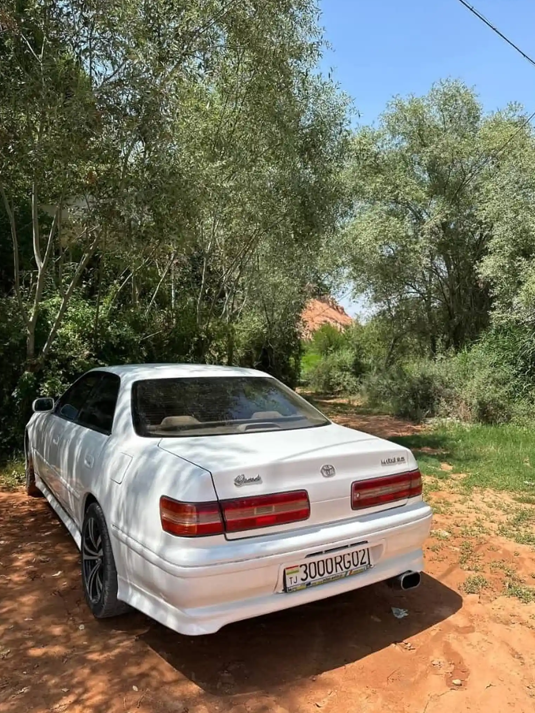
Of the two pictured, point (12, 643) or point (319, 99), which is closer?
point (12, 643)

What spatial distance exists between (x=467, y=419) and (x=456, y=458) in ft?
11.7

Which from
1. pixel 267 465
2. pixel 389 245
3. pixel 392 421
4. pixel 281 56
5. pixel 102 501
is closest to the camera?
pixel 267 465

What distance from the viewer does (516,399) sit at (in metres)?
10.8

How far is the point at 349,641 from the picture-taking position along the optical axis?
2998mm

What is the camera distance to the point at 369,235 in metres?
13.8

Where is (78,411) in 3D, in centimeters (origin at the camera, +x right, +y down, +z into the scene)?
(-149, 43, 421)

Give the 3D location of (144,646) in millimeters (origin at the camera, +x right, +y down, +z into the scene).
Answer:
(-673, 1580, 2912)

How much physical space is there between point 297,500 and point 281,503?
0.09m

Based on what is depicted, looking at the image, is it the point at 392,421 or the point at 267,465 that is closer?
the point at 267,465

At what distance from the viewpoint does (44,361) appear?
7362 mm

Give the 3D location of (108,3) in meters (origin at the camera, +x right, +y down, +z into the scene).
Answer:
(-1.67, -3.72, 5.55)

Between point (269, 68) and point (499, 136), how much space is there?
8100mm

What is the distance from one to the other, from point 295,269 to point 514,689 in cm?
1325

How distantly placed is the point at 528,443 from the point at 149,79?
24.8 feet

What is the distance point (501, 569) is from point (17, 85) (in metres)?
6.29

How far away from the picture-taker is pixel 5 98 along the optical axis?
5.41 metres

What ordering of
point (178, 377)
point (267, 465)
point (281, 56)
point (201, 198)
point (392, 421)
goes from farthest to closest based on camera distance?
point (392, 421) > point (281, 56) > point (201, 198) > point (178, 377) > point (267, 465)

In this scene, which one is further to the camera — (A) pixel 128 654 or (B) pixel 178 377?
(B) pixel 178 377

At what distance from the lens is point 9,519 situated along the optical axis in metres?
5.02

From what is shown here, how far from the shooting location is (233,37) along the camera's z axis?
299 inches

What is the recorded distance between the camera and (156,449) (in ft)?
9.47

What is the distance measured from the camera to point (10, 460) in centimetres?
704
